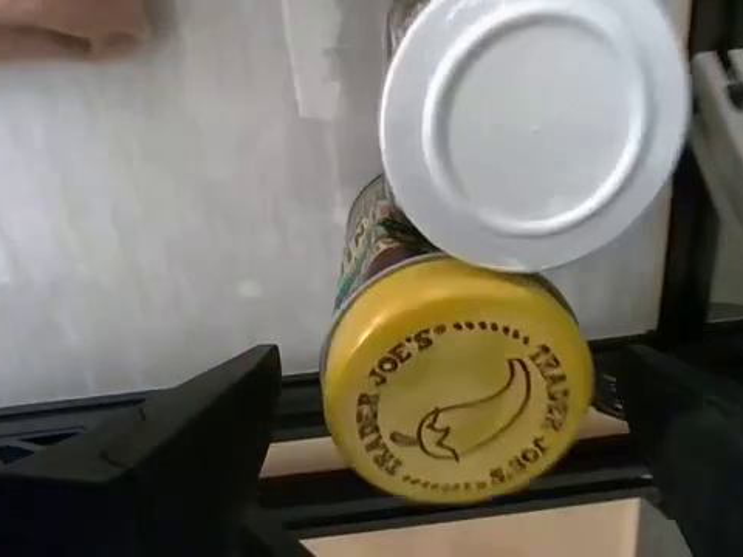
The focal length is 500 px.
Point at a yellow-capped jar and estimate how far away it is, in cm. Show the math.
Location: (449, 381)
Opposite edges: (365, 480), (496, 272)
Size in the image = sqrt((496 - 365)^2 + (480 - 272)^2) = 246 px
Real size: about 5.0 cm
Depth = focal length * real size / size in the image = 500 * 5.0 / 246 = 10.2 cm
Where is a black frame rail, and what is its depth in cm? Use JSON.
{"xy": [691, 256], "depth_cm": 20.1}
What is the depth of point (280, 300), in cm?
20.0
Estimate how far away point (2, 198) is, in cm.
17.6
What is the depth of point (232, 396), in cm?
8.1
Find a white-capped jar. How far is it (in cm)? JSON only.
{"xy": [533, 129], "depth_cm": 8.2}
